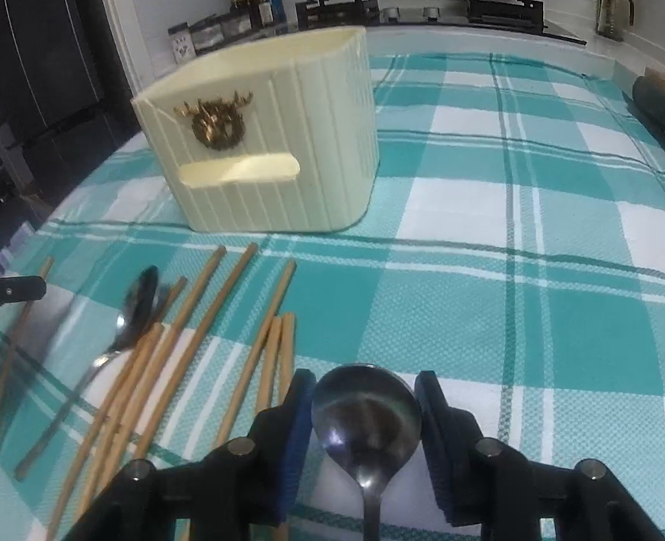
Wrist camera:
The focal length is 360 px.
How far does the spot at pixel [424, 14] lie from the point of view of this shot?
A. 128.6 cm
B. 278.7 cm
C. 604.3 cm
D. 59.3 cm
D.

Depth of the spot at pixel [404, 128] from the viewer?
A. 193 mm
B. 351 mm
B.

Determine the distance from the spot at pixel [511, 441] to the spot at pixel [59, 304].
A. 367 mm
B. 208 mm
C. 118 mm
A.

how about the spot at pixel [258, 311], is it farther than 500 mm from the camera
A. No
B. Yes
A.

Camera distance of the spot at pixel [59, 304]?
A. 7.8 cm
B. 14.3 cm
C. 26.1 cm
C.

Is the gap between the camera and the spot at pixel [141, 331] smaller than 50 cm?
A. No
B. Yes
B.

